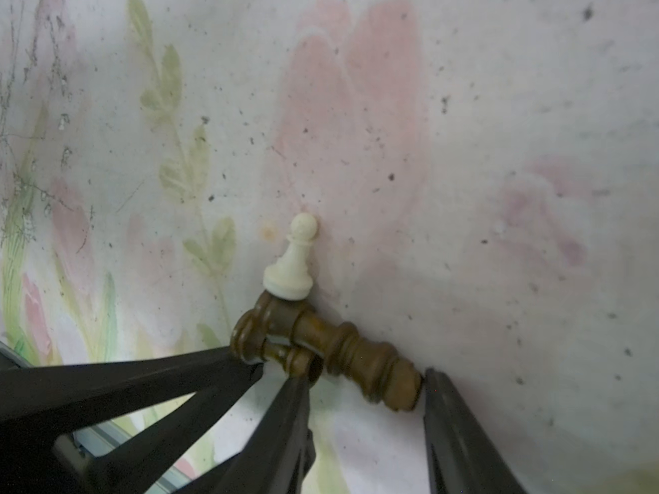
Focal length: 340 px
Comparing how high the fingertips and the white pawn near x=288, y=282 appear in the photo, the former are lower.
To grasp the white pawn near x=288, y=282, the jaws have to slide left.
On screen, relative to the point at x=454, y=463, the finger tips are higher.
